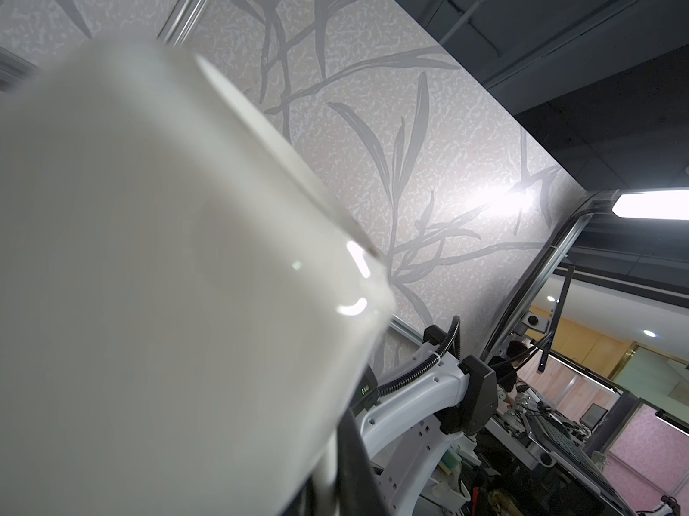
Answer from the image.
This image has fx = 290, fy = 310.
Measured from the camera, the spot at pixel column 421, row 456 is 42.2 centimetres away.
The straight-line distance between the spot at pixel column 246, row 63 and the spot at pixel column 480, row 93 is 56.2 centimetres.
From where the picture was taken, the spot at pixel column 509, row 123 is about 76.3 centimetres away.
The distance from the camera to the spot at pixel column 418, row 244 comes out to 77.5 centimetres.
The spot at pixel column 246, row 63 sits 63.1 centimetres from the camera.
